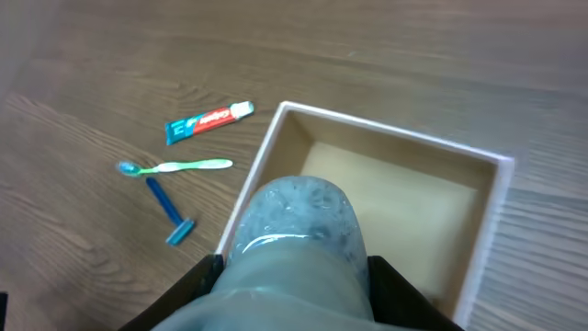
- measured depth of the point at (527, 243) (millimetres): 269
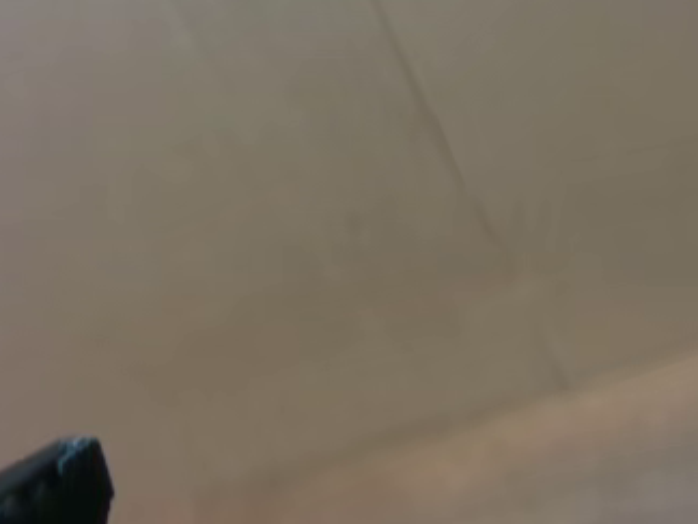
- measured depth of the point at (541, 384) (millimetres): 651
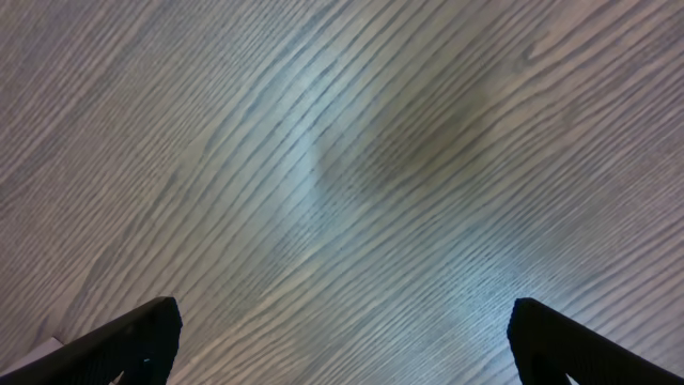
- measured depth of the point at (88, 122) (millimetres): 271
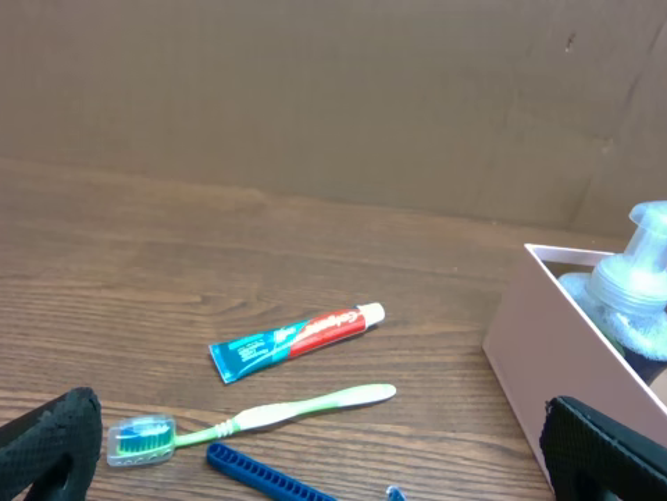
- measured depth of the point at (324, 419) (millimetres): 301
